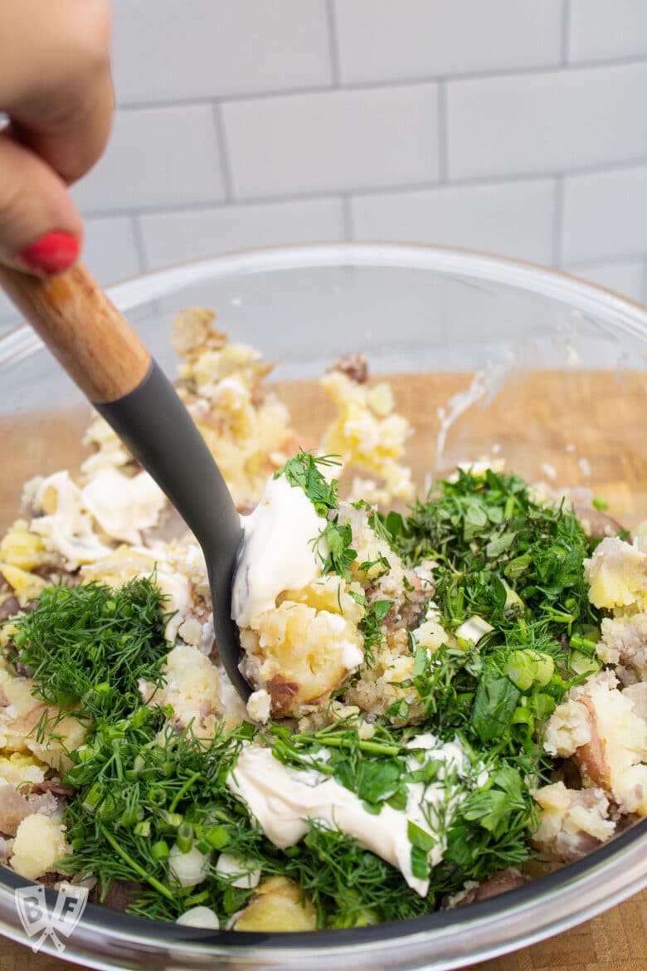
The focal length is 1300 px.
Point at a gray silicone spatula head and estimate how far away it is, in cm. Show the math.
Location: (185, 490)
Edges: (150, 364), (250, 690)
Size in pixels = sqrt((250 - 150)**2 + (690 - 364)**2) = 341 px
Actual size ~ 12.7 cm
Distance from the camera = focal length * actual size / size in pixels = 1300 * 12.7 / 341 = 48.4 cm
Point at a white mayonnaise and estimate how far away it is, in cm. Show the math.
Location: (342, 805)
Edges: (229, 788), (445, 817)
Size in pixels = sqrt((445 - 229)**2 + (817 - 788)**2) = 218 px
Actual size ~ 7.9 cm
Distance from the camera = focal length * actual size / size in pixels = 1300 * 7.9 / 218 = 47.1 cm
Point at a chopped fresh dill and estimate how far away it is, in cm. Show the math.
Location: (94, 645)
Edges: (22, 662), (162, 627)
Size in pixels = sqrt((162 - 22)**2 + (662 - 627)**2) = 144 px
Actual size ~ 6.2 cm
Distance from the camera = focal length * actual size / size in pixels = 1300 * 6.2 / 144 = 56.0 cm
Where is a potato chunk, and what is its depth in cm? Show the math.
Location: (278, 908)
Edges: (239, 914), (313, 905)
Size in pixels = sqrt((313 - 239)**2 + (914 - 905)**2) = 75 px
Actual size ~ 2.7 cm
Distance from the camera = focal length * actual size / size in pixels = 1300 * 2.7 / 75 = 46.8 cm
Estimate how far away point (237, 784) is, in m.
0.484
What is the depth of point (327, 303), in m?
0.746
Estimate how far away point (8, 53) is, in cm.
36.9
